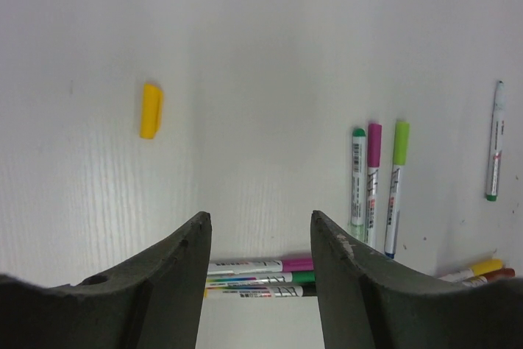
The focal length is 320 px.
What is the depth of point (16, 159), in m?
0.234
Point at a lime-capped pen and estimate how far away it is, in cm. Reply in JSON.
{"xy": [402, 127], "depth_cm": 30.7}
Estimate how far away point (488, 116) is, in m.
0.341
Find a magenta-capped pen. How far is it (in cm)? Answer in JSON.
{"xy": [374, 129], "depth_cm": 29.9}
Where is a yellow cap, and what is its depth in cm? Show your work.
Location: (154, 95)
Opposite edges: (149, 139), (154, 85)
Apparent size = √((154 − 149)² + (139 − 85)²) = 54 px
Actual size ≈ 4.1 cm
Depth = focal length × actual size ÷ apparent size = 320 × 4.1 ÷ 54 = 24.3 cm
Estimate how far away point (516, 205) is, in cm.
37.5
